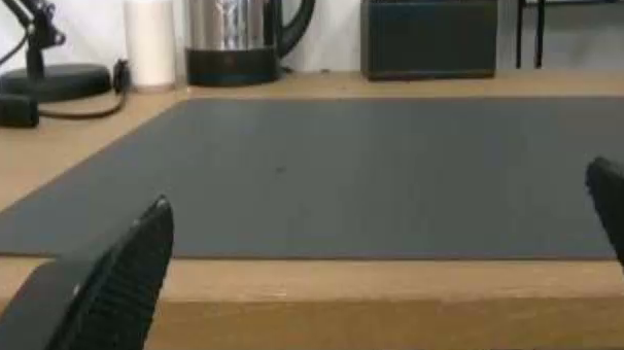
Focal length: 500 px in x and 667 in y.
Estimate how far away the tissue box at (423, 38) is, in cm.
75.4
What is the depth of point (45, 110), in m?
0.616
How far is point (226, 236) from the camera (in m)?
0.263
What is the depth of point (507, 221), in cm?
27.6
